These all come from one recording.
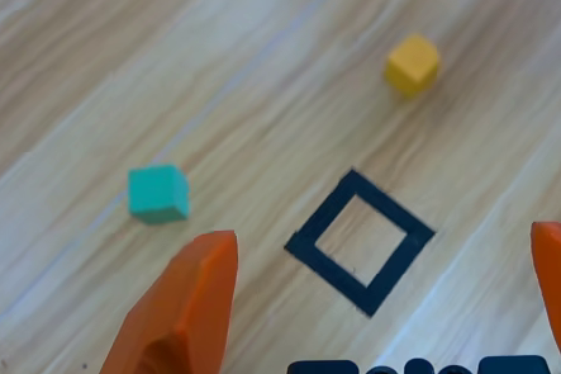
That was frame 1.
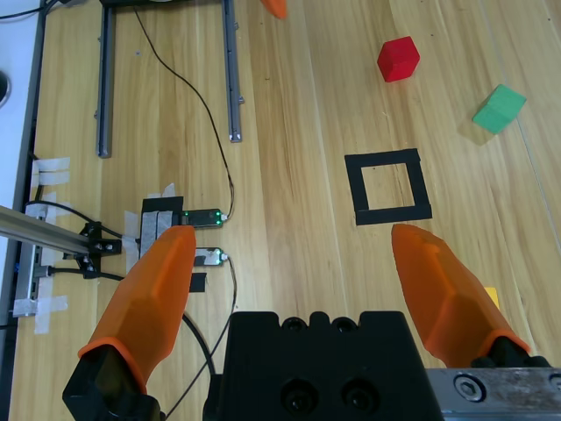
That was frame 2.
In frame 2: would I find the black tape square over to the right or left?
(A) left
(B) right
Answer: (B)
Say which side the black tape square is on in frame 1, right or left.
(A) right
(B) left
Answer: (A)
